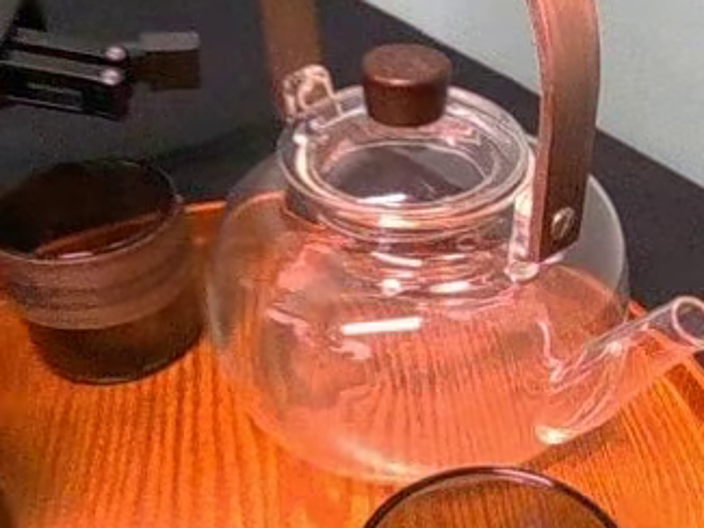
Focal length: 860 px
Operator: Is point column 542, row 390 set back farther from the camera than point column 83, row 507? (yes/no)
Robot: no
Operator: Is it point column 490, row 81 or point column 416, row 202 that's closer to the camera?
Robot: point column 416, row 202
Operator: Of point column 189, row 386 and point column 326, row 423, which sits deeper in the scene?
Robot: point column 189, row 386
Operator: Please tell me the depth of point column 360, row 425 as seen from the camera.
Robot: 0.256 m
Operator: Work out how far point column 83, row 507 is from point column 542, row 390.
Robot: 0.156 m
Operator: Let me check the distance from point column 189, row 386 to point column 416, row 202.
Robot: 0.130 m
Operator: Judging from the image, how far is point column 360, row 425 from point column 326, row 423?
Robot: 0.012 m
